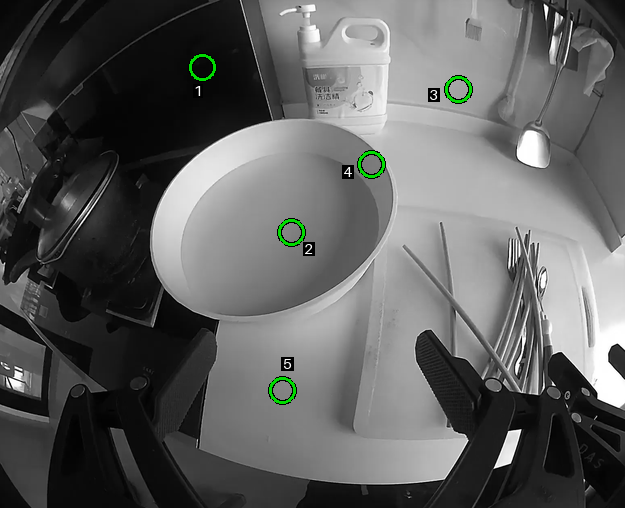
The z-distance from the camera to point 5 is 8.9 inches.
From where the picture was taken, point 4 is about 11.3 inches away.
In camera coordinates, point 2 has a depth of 11.6 inches.
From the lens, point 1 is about 11.9 inches away.
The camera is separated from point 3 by 13.4 inches.
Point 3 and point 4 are 11.8 inches apart.
